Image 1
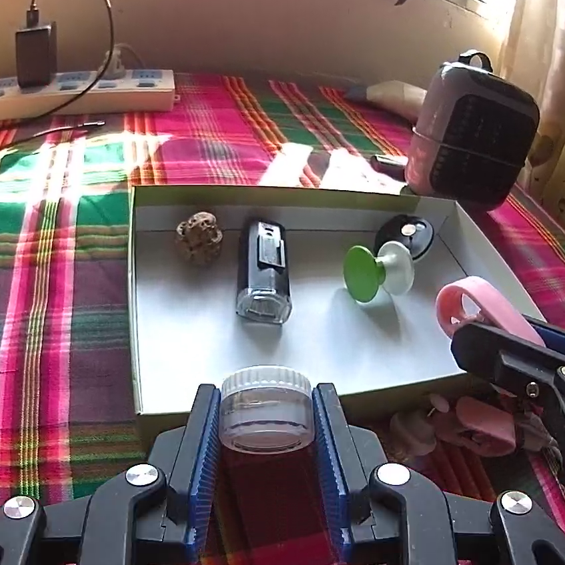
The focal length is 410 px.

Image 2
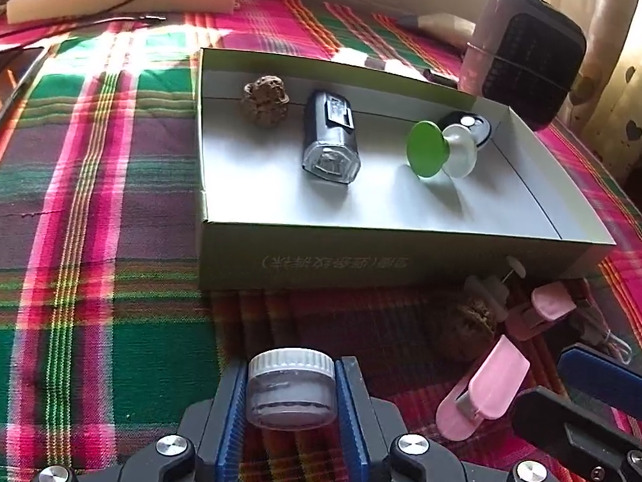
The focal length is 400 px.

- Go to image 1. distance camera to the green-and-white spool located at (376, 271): 9 in.
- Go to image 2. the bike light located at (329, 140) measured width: 1 in.
